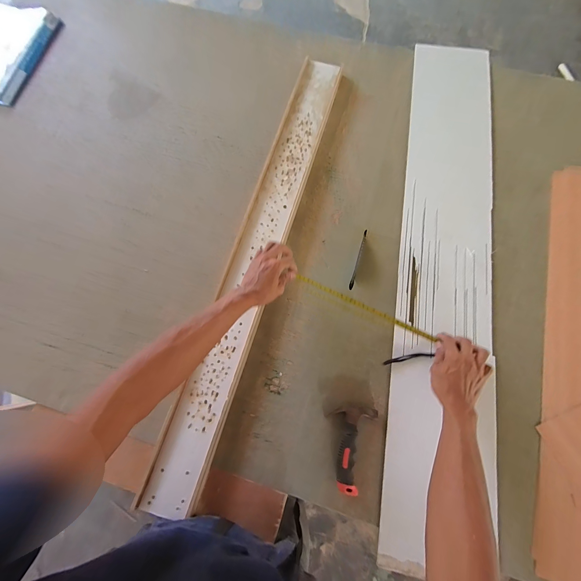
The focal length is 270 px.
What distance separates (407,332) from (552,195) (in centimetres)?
51.4

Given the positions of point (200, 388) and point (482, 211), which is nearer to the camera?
point (200, 388)

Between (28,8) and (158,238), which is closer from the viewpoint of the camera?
(158,238)

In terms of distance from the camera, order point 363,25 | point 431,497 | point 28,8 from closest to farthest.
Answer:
1. point 431,497
2. point 28,8
3. point 363,25

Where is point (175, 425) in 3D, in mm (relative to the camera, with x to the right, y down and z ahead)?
(-234, 274, 557)

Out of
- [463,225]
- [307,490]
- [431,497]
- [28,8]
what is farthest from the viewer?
[28,8]

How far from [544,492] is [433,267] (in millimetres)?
476

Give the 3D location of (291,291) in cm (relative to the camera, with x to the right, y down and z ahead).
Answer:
(0.3, 0.2, 64.8)

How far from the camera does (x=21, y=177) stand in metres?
0.837

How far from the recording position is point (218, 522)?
466 mm

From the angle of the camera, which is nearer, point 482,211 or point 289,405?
point 289,405

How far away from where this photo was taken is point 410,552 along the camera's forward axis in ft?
1.599

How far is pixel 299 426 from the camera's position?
56.8 centimetres

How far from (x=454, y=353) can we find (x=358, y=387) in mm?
200

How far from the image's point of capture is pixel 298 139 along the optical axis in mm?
729

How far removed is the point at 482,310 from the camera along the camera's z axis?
60.6cm

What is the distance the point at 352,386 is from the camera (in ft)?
1.928

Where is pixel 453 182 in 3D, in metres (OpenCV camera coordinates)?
(0.409, -0.272, 0.690)

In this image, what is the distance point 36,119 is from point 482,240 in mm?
1213

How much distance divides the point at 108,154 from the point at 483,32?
2410 millimetres

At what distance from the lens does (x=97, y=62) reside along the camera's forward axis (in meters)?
0.811

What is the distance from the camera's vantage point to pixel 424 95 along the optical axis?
0.761 meters

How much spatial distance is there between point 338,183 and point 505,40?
6.811ft
